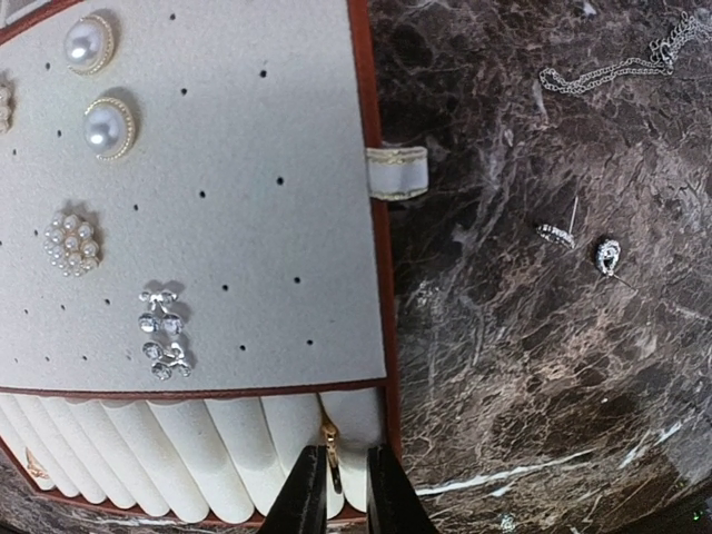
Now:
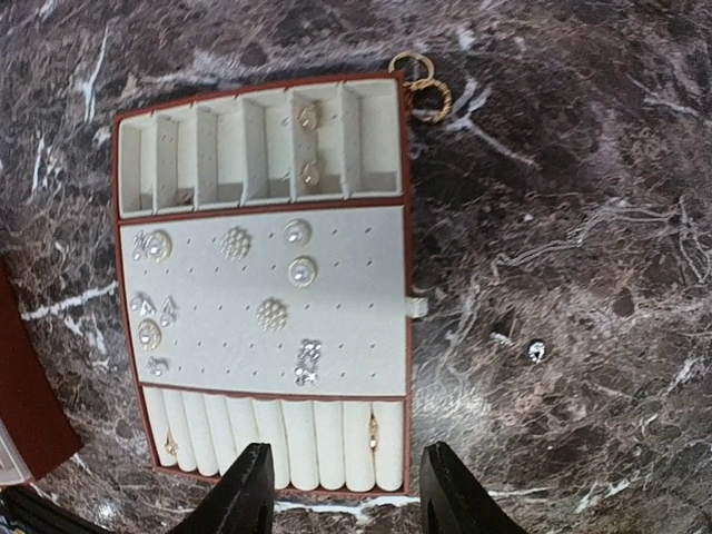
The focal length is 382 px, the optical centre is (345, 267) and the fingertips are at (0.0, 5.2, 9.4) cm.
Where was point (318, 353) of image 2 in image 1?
[183, 308]
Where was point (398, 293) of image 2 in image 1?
[347, 140]
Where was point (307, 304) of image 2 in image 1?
[135, 200]
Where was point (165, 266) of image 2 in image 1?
out of view
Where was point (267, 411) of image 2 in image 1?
[129, 420]
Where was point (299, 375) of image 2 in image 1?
[157, 357]
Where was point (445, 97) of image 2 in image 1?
out of view
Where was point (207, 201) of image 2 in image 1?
out of view
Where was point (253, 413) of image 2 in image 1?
[111, 423]
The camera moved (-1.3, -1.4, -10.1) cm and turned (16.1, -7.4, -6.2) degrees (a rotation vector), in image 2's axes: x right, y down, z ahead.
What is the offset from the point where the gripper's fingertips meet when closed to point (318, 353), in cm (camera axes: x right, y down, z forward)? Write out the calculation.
Match in image 1: (183, 308)
Lens distortion: small
Without the rotation = (183, 308) rotated by (-16.1, 7.4, 6.2) degrees = (221, 402)
Disparity in x = 221 − 318 = -97 px
Pixels from centre = 221 − 345 = -124 px
Depth = (focal length × move right − pixels from centre × move ahead) / disparity = (382 × (-1.3) − (-124) × (-10.1)) / (-97) = (-496.6 − 1252.4) / (-97) = -1749 / (-97) = 18.0 cm
Right of the camera = (x − centre x) × depth / focal length = (318 − 345) × 18.0 / 382 = -1.3 cm
Down from the camera = (y − centre y) × depth / focal length = (353 − 267) × 18.0 / 382 = 4.1 cm
From the fingertips = (right, down, depth) − fingertips = (-1.3, 4.1, 18.0) − (0.0, 5.2, 9.4) = (-1.3, -1.1, 8.6) cm
If I closed now, would that point be between the fingertips? no
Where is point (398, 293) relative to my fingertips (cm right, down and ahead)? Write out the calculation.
Match in image 1: (347, 140)
Lens distortion: small
Without the rotation = (347, 140) rotated by (-16.1, 7.4, 6.2) degrees = (403, 254)
Disparity in y = 254 − 293 = -39 px
Pixels from centre = 254 − 267 = -13 px
Depth = (focal length × move down − pixels from centre × move ahead) / disparity = (382 × (-1.4) − (-13) × (-10.1)) / (-39) = (-534.8 − 131.3) / (-39) = -666.1 / (-39) = 17.1 cm
Right of the camera = (x − centre x) × depth / focal length = (398 − 345) × 17.1 / 382 = 2.4 cm
Down from the camera = (y − centre y) × depth / focal length = (293 − 267) × 17.1 / 382 = 1.2 cm
From the fingertips = (right, down, depth) − fingertips = (2.4, 1.2, 17.1) − (0.0, 5.2, 9.4) = (2.4, -4.0, 7.7) cm
If I closed now, would that point be between the fingertips? no
